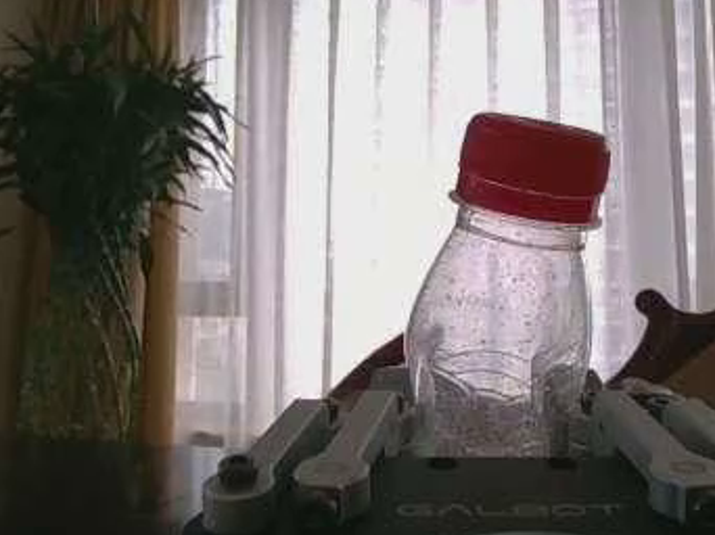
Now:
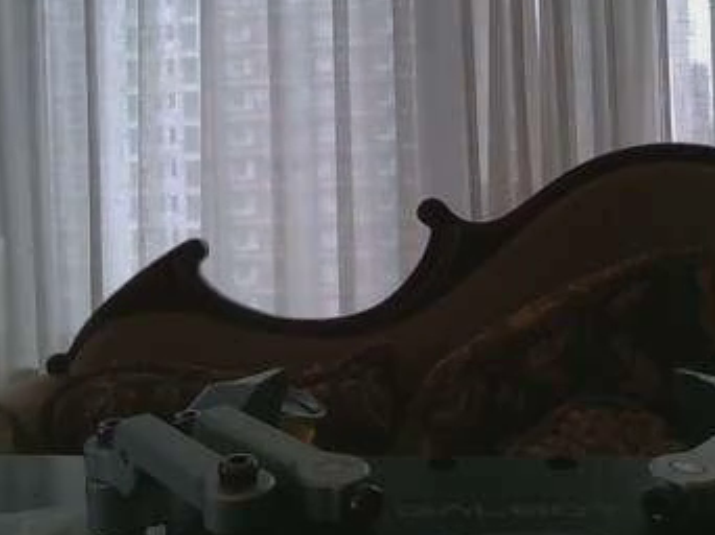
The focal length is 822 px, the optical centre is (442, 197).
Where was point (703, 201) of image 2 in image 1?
out of view
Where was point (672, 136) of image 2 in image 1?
out of view
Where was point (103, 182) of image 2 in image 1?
[337, 269]
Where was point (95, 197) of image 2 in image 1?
[330, 282]
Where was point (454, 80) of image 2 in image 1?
[662, 178]
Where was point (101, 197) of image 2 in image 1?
[335, 282]
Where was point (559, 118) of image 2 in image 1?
out of view
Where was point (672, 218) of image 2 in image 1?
out of view
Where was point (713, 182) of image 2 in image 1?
out of view
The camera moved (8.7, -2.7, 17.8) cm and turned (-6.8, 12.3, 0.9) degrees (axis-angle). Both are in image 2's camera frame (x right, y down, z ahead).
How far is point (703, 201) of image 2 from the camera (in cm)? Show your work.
Same point in image 1: out of view, so can't triangulate
Estimated depth ≈ 170.6 cm
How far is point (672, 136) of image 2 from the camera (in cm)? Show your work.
Same point in image 1: out of view, so can't triangulate
Estimated depth ≈ 235.4 cm
